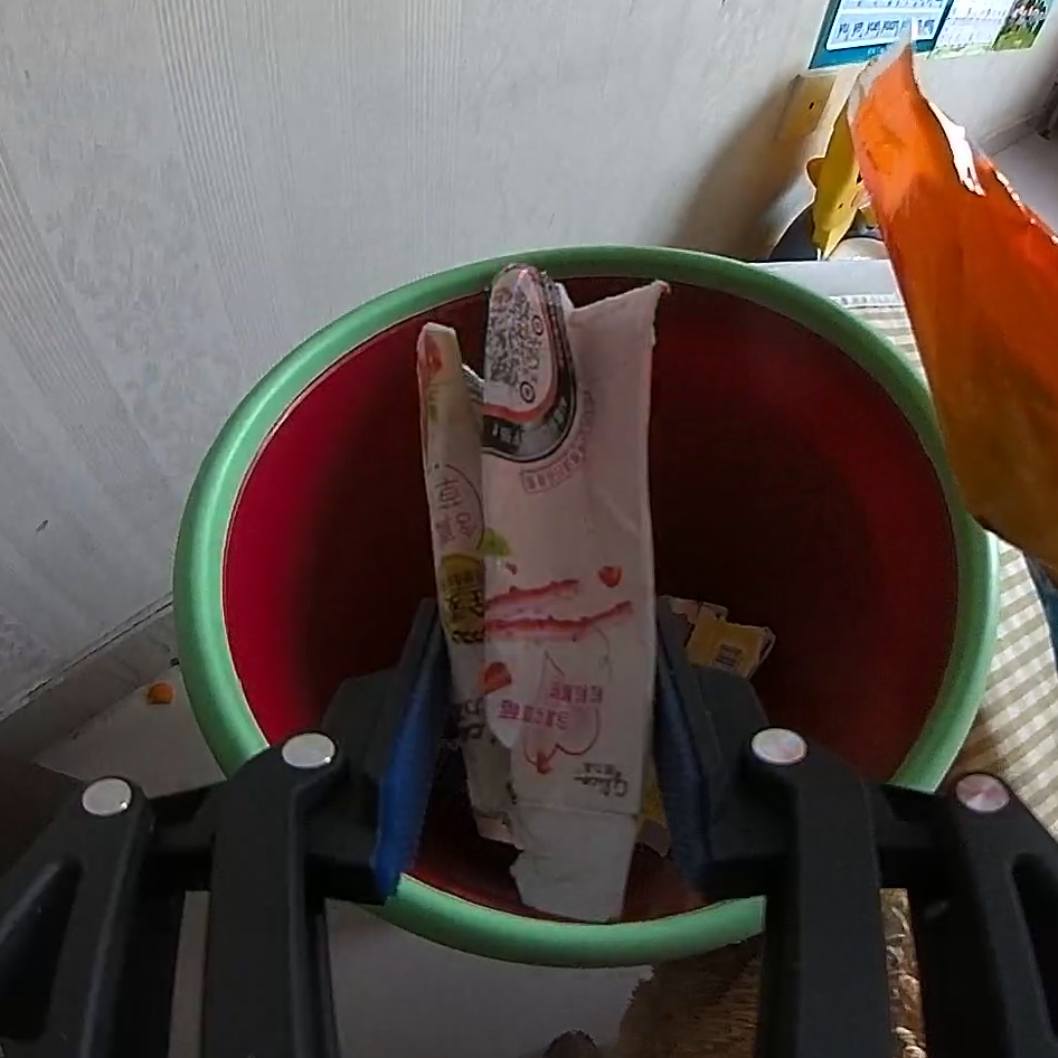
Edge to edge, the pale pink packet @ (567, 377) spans 2.5 centimeters.
